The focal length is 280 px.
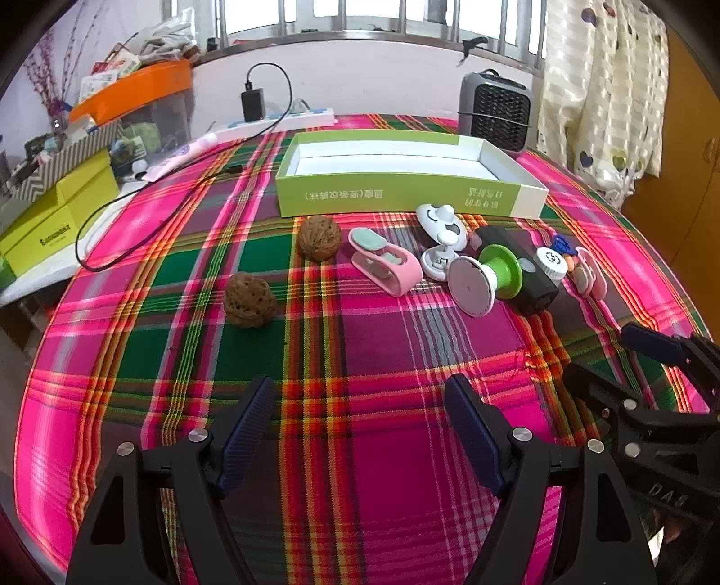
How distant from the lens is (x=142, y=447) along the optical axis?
9.2cm

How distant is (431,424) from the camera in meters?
0.109

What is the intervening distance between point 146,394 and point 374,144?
1.080 ft

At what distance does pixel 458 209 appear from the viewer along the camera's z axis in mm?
212

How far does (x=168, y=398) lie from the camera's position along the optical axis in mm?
112

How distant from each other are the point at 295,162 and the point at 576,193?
0.395m

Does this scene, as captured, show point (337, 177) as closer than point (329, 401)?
No

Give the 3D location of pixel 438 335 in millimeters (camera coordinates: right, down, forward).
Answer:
(40, 15, 139)

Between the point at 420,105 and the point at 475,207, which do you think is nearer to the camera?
the point at 475,207

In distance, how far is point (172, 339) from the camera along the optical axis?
0.136 metres

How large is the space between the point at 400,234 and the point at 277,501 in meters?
0.180

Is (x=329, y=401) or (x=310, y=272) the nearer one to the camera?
(x=329, y=401)

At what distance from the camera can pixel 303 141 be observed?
282mm

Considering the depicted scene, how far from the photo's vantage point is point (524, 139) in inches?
12.28

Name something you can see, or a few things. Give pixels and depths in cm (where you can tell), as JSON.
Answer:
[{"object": "white jar", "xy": [549, 264], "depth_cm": 15.3}, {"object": "white round toy", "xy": [443, 225]}, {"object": "green box", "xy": [405, 194], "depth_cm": 19.9}, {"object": "pink clip", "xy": [385, 261], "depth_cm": 14.5}]

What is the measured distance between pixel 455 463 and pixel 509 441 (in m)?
0.040

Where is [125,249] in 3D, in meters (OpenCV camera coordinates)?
(-0.233, -0.057, 0.198)

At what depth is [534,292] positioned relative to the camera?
132 millimetres
